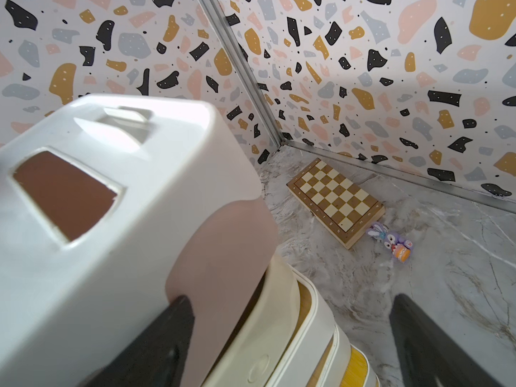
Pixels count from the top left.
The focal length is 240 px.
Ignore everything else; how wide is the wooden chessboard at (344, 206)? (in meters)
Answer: 0.120 meters.
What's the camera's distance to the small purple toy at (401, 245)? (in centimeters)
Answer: 45.5 centimeters.
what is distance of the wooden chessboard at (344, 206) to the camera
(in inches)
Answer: 22.1 inches.
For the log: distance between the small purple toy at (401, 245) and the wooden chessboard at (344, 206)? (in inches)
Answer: 5.8 inches.
